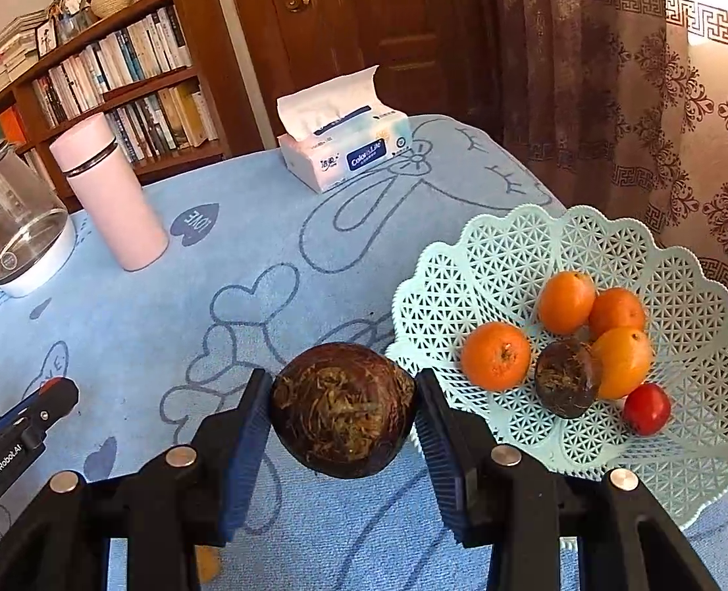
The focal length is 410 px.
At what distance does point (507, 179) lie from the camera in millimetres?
366

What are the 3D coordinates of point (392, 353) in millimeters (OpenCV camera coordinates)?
(13, 27, 185)

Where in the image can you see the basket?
[694, 480]

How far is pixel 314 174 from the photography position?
39.2 cm

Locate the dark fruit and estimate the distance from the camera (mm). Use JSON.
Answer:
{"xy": [343, 418], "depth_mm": 102}

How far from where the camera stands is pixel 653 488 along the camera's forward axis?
142 millimetres

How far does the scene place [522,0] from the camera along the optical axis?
2.148 ft

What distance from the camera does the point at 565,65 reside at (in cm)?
66.2

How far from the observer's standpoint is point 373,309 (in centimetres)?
28.3

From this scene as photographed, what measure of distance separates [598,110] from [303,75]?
0.88m

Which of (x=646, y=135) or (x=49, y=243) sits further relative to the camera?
(x=646, y=135)

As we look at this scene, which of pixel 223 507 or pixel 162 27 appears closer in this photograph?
pixel 223 507

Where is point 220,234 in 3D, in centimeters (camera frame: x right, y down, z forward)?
(-14.3, -6.0, 38.3)

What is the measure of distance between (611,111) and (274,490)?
35.89 inches

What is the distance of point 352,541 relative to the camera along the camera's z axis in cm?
17.5

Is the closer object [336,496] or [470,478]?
[470,478]

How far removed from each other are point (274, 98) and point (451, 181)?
1053 mm

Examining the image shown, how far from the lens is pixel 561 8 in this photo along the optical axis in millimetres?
580

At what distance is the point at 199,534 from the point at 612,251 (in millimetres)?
278
